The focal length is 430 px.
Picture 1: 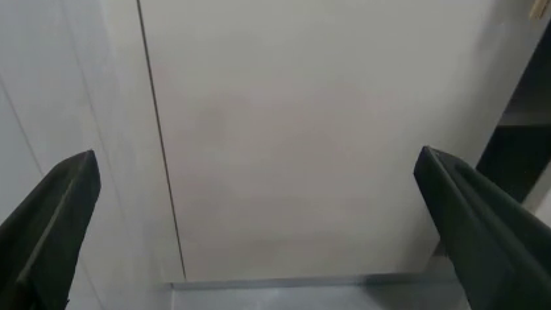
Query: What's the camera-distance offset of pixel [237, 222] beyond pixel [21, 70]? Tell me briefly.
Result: Roughly 40 centimeters.
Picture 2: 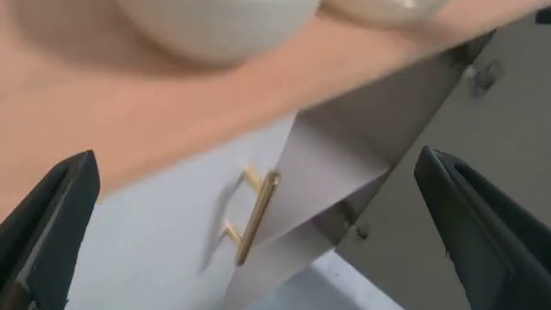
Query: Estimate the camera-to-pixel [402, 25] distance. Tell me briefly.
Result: About 36 centimeters from the camera.
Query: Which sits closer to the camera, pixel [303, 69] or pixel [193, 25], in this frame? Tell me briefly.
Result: Pixel [193, 25] is the nearer one.
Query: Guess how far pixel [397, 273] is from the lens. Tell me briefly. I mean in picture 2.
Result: It's roughly 89 centimeters from the lens.
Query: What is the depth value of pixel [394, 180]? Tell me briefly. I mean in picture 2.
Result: Roughly 79 centimeters.
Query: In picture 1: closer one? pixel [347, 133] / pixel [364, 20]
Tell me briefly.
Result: Should be pixel [364, 20].
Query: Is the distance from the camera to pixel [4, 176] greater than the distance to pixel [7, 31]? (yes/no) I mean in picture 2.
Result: no
